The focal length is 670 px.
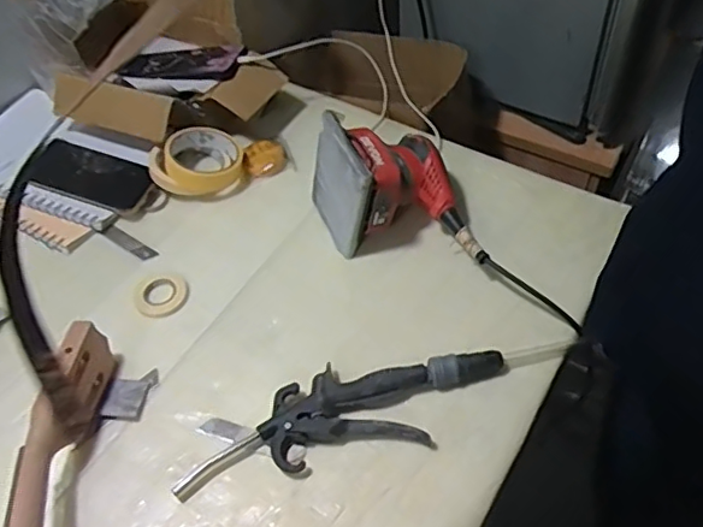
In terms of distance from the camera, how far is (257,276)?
0.75 meters

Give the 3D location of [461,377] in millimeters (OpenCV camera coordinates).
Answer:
(106, 109, 634)

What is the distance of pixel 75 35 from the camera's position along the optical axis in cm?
89.4

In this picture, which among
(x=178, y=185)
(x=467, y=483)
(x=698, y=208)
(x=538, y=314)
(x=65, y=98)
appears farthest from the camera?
(x=65, y=98)

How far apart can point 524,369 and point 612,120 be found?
51.4cm

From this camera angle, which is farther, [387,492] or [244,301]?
[244,301]

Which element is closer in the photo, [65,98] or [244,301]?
[244,301]

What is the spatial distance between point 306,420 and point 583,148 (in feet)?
2.17

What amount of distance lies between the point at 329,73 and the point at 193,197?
0.41 m

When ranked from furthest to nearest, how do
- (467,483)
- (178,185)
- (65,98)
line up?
(65,98) > (178,185) > (467,483)

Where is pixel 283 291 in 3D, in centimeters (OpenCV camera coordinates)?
(-7.2, 3.1, 72.6)

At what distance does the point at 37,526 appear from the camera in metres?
0.58

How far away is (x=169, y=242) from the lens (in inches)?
31.27

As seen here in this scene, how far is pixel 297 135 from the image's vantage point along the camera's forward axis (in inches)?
35.83

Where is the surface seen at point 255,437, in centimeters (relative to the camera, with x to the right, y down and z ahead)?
(-8.7, 16.0, 62.1)

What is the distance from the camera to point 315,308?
71.0 centimetres

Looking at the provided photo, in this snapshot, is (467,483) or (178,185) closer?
(467,483)

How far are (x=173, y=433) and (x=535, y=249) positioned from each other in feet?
1.40

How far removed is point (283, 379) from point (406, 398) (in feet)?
0.41

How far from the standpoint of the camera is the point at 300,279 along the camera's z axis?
0.73 meters

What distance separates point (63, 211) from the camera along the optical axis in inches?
32.52

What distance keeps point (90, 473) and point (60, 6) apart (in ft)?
2.02

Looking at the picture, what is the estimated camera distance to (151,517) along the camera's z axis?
23.44 inches
